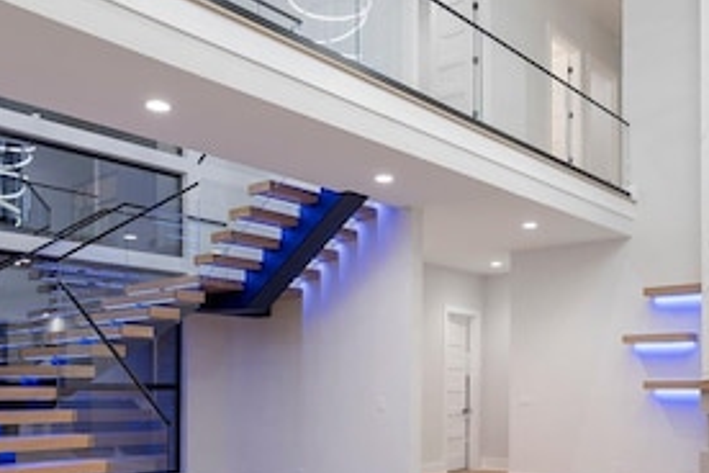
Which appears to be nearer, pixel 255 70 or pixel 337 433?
pixel 255 70

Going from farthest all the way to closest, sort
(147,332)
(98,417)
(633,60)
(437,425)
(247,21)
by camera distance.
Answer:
(437,425), (633,60), (147,332), (98,417), (247,21)

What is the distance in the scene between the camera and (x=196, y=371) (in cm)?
912

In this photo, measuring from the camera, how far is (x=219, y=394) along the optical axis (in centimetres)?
922

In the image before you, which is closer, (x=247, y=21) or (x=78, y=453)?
(x=247, y=21)

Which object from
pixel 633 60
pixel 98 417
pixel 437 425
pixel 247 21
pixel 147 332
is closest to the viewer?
pixel 247 21

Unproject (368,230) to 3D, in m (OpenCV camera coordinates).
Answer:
(0.16, -0.03, 7.77)

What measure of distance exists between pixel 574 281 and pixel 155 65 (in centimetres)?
597

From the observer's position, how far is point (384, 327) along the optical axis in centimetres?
742

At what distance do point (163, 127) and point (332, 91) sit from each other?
1.21 meters

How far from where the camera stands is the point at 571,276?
8945 mm

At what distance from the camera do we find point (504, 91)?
9050mm

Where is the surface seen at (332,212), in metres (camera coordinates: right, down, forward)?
(-0.18, -0.20, 7.30)

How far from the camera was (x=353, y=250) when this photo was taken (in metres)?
7.88

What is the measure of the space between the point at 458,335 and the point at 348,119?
661 cm

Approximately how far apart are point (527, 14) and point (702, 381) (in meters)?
5.28

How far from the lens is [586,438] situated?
8372mm

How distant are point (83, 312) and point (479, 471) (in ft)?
21.2

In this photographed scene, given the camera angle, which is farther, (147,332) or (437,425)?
(437,425)

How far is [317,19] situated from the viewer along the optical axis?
8261 millimetres

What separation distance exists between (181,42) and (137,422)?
3.22 m

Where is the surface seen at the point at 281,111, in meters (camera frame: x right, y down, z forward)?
(-0.45, -0.77, 5.10)

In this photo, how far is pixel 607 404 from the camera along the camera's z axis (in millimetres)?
8257
